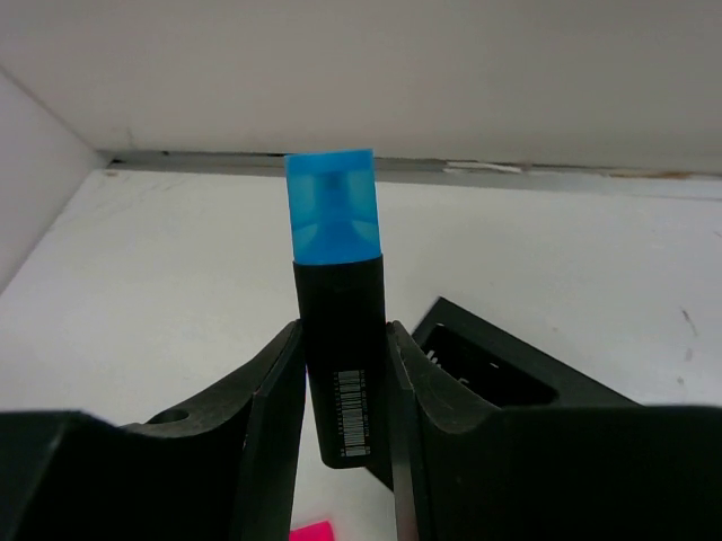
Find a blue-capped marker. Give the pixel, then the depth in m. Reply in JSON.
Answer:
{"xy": [339, 338], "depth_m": 0.134}

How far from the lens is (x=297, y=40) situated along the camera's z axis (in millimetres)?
437

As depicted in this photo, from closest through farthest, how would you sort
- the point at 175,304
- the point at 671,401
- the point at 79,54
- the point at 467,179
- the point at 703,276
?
the point at 671,401 < the point at 703,276 < the point at 467,179 < the point at 175,304 < the point at 79,54

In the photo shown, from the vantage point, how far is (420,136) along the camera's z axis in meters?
0.49

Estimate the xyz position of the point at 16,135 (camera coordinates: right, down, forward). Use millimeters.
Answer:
(-508, -202, 645)

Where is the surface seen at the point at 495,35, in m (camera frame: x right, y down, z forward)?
(0.111, -0.199, 0.369)

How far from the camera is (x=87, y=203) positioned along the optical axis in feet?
2.26

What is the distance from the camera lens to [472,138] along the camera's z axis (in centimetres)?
47.1

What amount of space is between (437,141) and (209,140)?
331 millimetres

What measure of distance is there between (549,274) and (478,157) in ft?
0.54

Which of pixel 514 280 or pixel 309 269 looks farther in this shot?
pixel 514 280

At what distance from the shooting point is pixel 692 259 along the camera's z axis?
0.36 m

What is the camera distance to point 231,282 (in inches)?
19.99

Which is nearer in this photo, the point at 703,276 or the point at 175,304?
the point at 703,276

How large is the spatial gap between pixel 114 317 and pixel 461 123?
0.46 m

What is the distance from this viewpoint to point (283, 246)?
20.09 inches

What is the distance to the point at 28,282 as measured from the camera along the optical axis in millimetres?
631

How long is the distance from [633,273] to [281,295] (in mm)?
331
